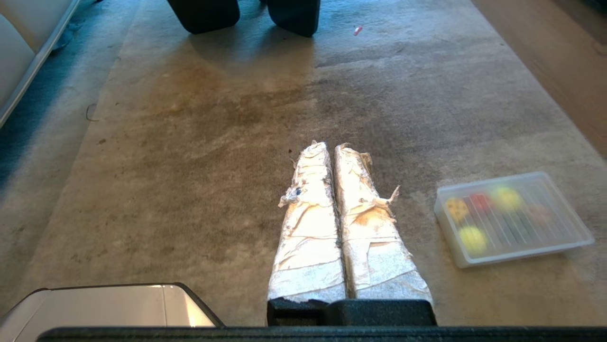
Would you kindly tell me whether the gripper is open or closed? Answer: Almost fully closed
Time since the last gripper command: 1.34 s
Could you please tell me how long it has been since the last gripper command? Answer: It has been 1.34 s since the last gripper command.
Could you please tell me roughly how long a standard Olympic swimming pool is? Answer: 50 metres
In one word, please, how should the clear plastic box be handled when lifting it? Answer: Gently
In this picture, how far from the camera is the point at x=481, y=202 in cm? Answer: 71.3 cm
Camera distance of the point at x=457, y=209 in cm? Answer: 71.0 cm
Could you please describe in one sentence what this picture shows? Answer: A gripper with two fingers wrapped in worn, pale tape points across a grey-brown floor, with a clear plastic box of colourful items on the right and dark objects at the top.
